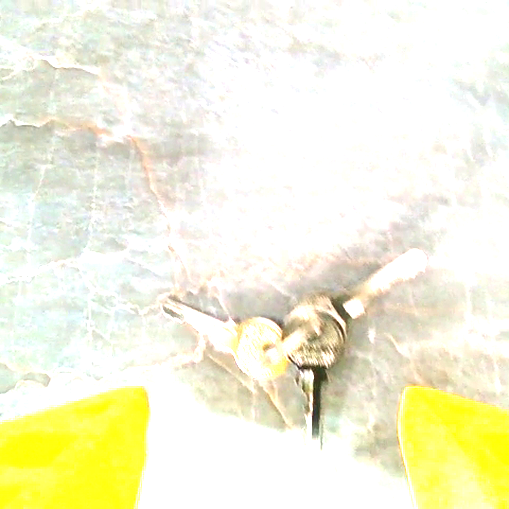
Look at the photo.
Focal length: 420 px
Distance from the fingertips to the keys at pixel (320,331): 1 in.
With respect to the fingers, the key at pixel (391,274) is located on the right.
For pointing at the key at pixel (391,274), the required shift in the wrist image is up.
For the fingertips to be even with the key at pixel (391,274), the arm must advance 1 in.
